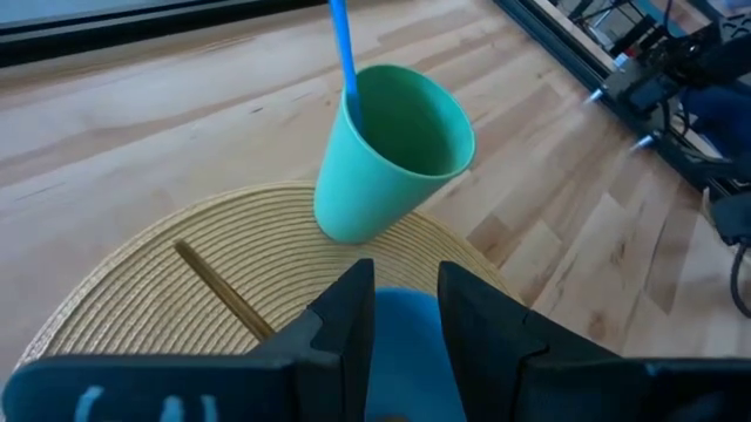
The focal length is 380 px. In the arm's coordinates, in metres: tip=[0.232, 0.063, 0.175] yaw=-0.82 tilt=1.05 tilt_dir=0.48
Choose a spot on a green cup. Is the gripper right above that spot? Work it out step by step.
Green cup: pixel (426, 127)
Where the gripper would land: (276, 398)
Error right in the picture ≈ 0.055 m
Error up in the picture ≈ 0.160 m
Picture right, in the arm's axes = (cos(yaw), sin(yaw)) = (cos(-0.82), sin(-0.82)) = (0.682, -0.731)
Picture up, in the arm's axes = (-sin(yaw), cos(yaw)) = (0.731, 0.682)
Move = error right × picture right + error up × picture up = 0.055 × (0.682, -0.731) + 0.160 × (0.731, 0.682) = (0.154, 0.069) m
New position = tip + move = (0.232, 0.063) + (0.154, 0.069) = (0.386, 0.132) m
Distance to move = √(0.154² + 0.069²) = 0.169 m
Lined up (within 0.02 m)? 0.169 ≥ 0.02, so no
